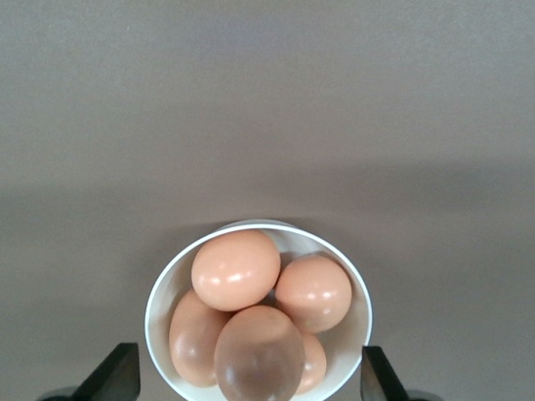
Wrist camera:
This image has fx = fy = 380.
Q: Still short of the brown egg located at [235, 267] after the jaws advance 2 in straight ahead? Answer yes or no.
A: no
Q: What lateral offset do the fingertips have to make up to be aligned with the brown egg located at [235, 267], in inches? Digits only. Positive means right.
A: -0.4
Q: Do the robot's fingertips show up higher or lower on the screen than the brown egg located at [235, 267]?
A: lower
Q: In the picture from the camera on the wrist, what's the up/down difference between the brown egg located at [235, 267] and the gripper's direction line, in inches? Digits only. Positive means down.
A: -1.3
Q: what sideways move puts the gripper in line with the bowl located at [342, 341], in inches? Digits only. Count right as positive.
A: 1.9
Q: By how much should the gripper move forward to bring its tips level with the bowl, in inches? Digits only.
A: 1.8
